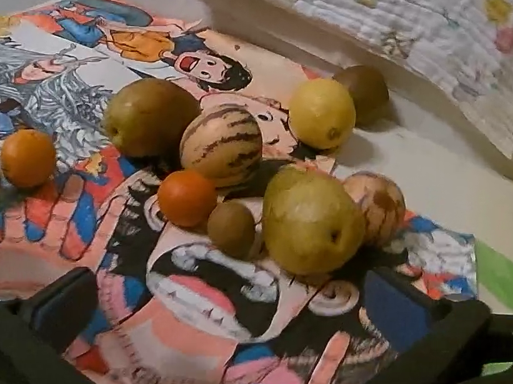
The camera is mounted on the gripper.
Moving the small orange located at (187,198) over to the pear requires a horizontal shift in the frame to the right.
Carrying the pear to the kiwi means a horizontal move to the left in the frame.
